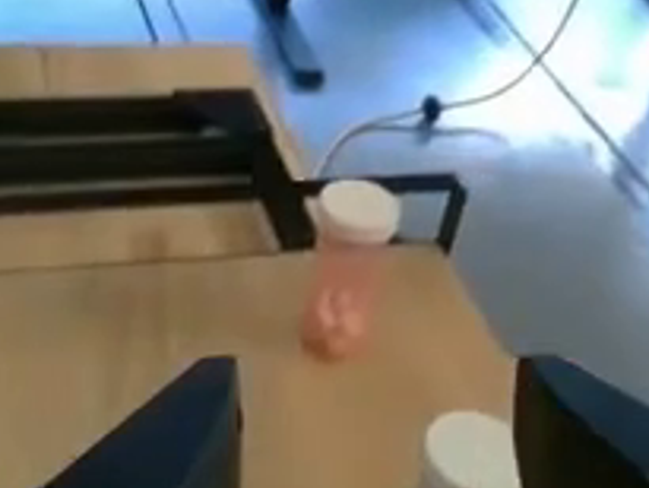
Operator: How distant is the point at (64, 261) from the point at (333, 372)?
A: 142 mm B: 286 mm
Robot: B: 286 mm
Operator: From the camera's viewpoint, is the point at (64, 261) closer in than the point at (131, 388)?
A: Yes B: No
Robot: B: No
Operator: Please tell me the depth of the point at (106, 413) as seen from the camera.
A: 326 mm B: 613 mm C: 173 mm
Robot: A: 326 mm
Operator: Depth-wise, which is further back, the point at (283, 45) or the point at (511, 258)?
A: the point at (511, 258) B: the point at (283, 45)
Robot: B: the point at (283, 45)
